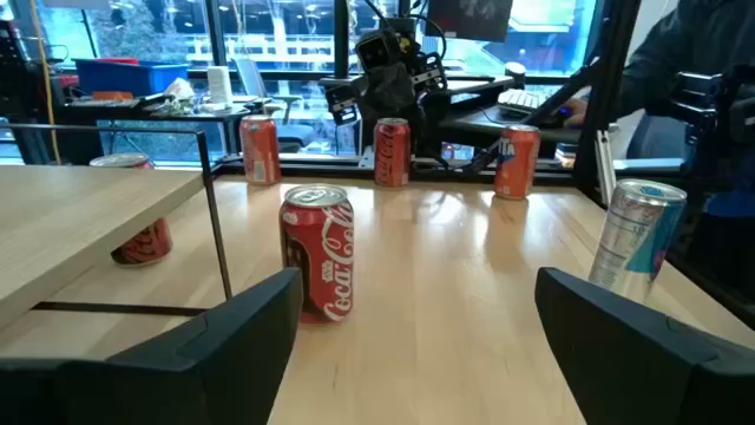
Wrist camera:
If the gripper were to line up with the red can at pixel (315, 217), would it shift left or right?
left

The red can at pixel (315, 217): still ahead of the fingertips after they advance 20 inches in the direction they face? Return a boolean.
false

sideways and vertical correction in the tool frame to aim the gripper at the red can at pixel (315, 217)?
left 2.5 inches / down 2.0 inches

